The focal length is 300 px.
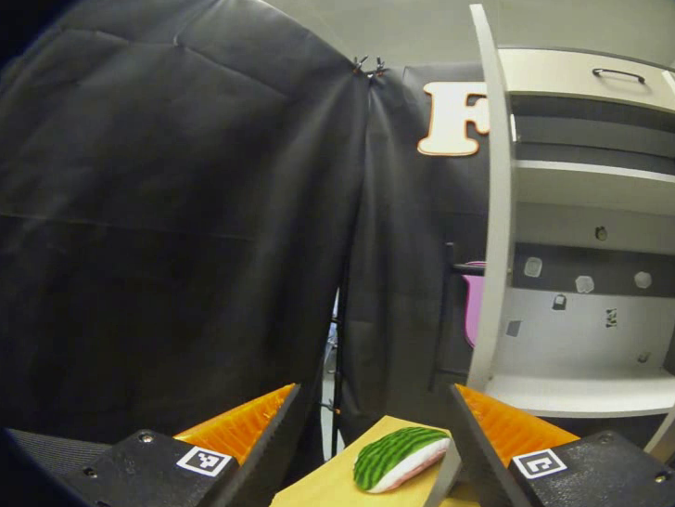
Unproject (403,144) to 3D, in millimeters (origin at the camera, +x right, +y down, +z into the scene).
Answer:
(190, -373, 818)

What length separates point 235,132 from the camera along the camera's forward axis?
1.632 ft

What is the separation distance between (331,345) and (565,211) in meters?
0.766

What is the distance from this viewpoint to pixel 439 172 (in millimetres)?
747

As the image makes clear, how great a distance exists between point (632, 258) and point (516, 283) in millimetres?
304

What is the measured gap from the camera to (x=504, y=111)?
0.171 metres

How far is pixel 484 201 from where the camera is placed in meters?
0.667

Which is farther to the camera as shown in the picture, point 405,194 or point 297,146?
point 405,194

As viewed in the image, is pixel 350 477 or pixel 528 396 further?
pixel 350 477

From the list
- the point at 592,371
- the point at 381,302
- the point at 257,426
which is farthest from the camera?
the point at 381,302

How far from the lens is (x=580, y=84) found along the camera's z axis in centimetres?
28.9

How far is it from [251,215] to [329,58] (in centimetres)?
61.3

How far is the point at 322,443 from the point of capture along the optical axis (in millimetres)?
820

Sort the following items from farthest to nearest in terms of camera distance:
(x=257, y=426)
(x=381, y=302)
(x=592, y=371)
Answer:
(x=381, y=302)
(x=592, y=371)
(x=257, y=426)

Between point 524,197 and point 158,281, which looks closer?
point 158,281

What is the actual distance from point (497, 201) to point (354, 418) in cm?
89.4

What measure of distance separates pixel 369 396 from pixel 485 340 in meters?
0.753

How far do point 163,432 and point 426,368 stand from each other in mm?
666

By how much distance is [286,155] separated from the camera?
0.606 metres

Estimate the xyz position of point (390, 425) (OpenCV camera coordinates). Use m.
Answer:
(0.138, 0.573, 0.724)

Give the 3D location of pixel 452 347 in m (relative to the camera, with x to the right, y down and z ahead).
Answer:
(0.290, 0.278, 0.688)

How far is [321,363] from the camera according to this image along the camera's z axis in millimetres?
741

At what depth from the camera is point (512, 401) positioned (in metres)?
0.346
